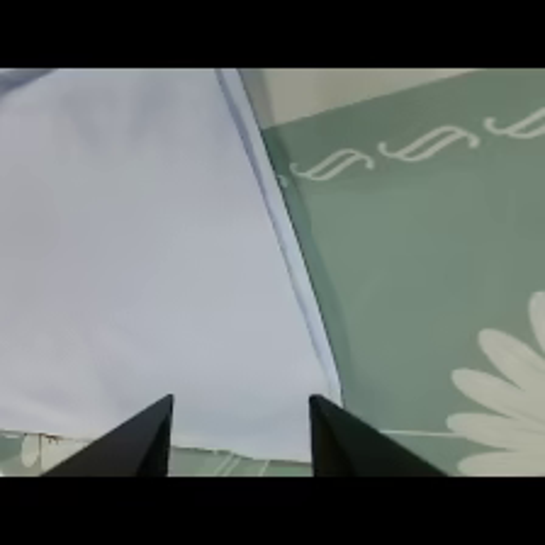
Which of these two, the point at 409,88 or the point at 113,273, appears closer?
the point at 409,88

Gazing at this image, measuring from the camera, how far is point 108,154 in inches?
10.52

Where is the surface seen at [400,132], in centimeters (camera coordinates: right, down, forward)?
(5.9, -6.2, 20.3)

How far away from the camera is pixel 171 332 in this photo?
0.973 feet

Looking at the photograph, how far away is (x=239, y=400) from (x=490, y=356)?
12.7cm

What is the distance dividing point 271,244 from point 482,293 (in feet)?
0.289

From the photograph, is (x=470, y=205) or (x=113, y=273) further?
(x=113, y=273)

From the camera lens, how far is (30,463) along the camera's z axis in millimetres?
418

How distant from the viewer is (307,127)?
21.8 centimetres

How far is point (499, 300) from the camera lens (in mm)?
208

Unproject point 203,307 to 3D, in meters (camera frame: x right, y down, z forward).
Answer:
(-0.017, 0.003, 0.279)

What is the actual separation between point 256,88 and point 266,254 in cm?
6.9

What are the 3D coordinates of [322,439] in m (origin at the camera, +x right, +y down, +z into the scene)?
(0.027, 0.043, 0.176)

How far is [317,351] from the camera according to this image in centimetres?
25.8

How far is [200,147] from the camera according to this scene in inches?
9.55

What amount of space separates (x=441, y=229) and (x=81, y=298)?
200 mm

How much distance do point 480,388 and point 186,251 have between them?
5.66 inches

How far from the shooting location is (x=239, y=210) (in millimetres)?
246

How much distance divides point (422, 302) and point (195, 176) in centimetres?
11.2

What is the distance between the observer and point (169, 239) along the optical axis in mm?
272
